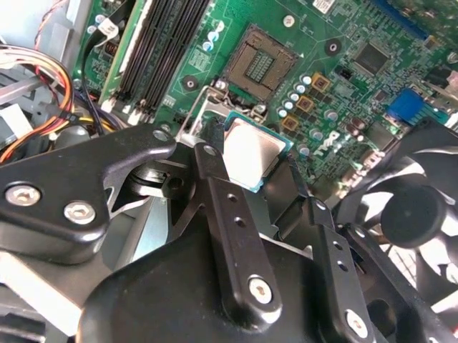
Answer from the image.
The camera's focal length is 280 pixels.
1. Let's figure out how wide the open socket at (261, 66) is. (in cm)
4.0
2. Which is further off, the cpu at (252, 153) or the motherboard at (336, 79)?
motherboard
